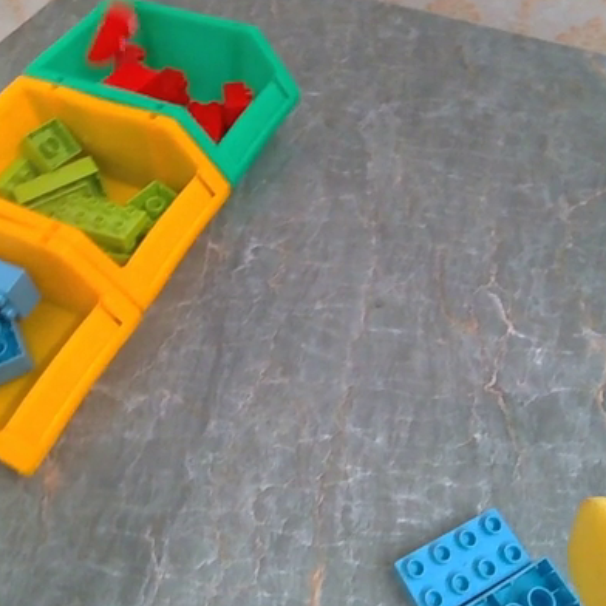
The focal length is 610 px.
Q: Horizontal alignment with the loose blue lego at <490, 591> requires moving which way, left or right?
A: right
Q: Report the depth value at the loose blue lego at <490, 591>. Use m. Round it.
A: 0.30
